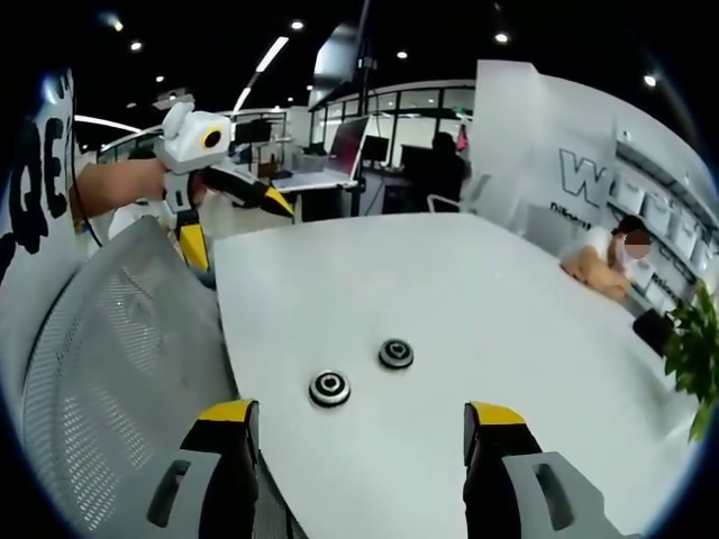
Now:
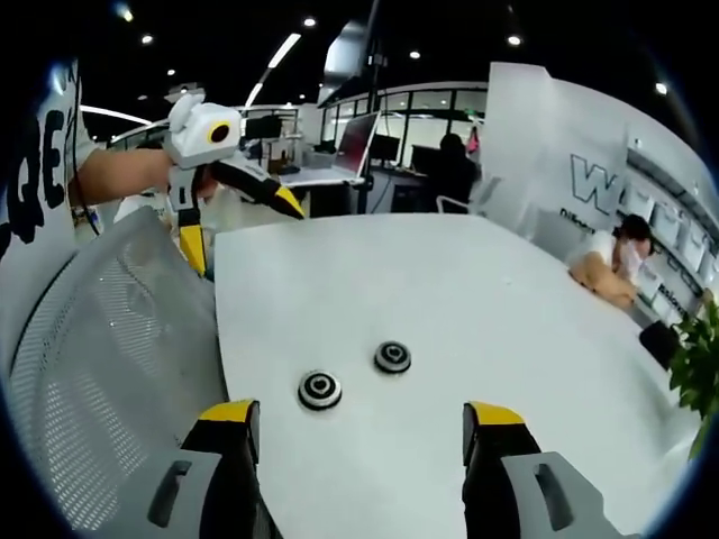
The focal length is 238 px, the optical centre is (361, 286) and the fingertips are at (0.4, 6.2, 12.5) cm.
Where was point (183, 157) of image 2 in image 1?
[178, 163]
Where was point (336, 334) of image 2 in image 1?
[340, 334]
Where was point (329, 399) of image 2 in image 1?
[339, 396]
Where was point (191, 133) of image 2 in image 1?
[185, 139]
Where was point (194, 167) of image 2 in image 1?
[188, 173]
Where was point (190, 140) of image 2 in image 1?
[184, 147]
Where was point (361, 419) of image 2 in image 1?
[367, 416]
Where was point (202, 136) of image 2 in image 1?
[196, 142]
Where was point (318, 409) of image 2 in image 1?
[329, 406]
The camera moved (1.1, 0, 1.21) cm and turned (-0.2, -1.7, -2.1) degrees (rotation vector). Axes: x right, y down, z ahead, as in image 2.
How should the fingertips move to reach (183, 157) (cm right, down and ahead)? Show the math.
Match in image 1: (178, 163)
Lens distortion: too large to triangulate
Depth by eye ≈ 15.8 cm
Right of the camera ≈ -17.4 cm
Down from the camera ≈ -12.6 cm
From the fingertips = (right, down, depth) - fingertips = (-17.4, -12.6, 15.8) - (0.4, 6.2, 12.5) = (-17.8, -18.8, 3.3) cm
Between the fingers? no
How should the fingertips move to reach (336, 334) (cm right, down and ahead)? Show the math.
Match in image 1: (340, 334)
Lens distortion: small
With the camera's turn undone = (340, 334) rotated by (0.2, 1.7, 2.1) degrees = (345, 332)
Parallax in x = 345 - 336 = 9 px, too small to triangulate
Depth by eye ≈ 30.6 cm
Right of the camera = (x - centre x) · depth / focal length = (336 - 361) · 30.6 / 238 = -3.2 cm
Down from the camera = (y - centre y) · depth / focal length = (334 - 286) · 30.6 / 238 = 6.2 cm
From the fingertips = (right, down, depth) - fingertips = (-3.2, 6.2, 30.6) - (0.4, 6.2, 12.5) = (-3.6, 0.0, 18.1) cm
Between the fingers? no
